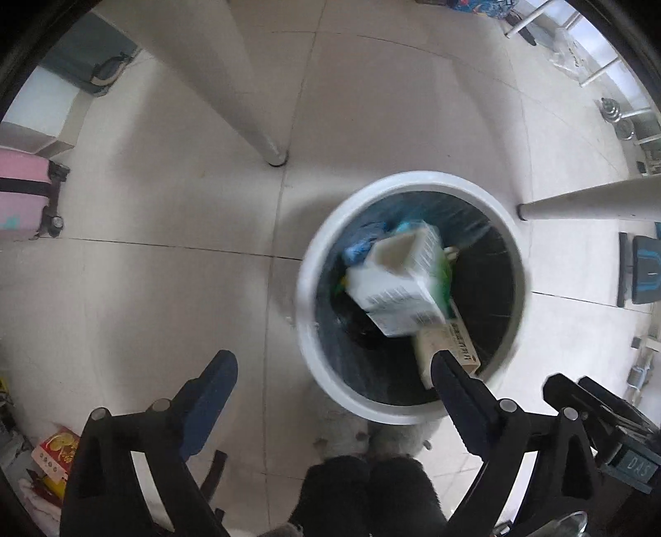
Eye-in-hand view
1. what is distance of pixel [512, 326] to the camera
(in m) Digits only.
0.227
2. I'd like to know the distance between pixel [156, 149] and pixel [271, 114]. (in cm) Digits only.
30.0
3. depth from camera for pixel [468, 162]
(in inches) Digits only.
18.9
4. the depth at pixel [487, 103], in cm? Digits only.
45.6
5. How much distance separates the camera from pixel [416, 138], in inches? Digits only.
18.5
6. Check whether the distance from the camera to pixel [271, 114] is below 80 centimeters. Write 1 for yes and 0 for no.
1
